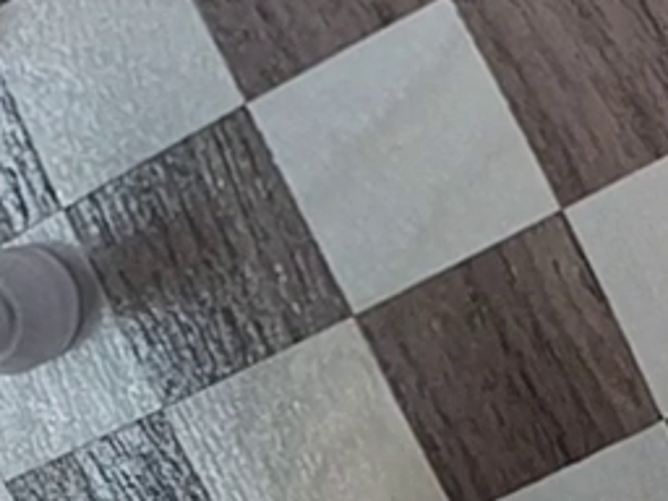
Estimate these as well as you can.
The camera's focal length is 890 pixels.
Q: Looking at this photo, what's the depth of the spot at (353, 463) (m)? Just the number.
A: 0.116
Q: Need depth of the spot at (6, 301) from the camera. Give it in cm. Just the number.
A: 10.6
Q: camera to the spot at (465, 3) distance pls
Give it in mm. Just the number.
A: 108
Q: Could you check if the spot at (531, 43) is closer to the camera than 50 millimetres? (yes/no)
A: No
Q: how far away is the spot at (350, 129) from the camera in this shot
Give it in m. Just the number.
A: 0.112
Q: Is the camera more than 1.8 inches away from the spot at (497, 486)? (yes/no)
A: Yes
